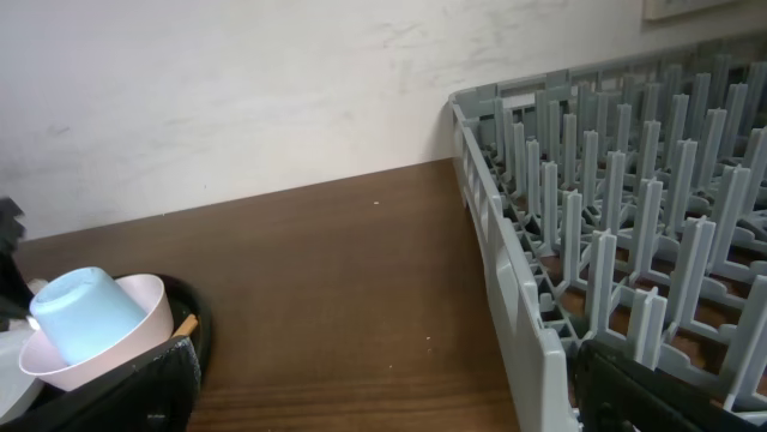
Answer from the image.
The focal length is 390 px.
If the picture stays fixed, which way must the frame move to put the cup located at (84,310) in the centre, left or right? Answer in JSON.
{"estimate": "left"}
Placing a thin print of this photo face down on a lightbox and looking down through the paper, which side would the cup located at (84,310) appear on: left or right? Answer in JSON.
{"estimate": "right"}
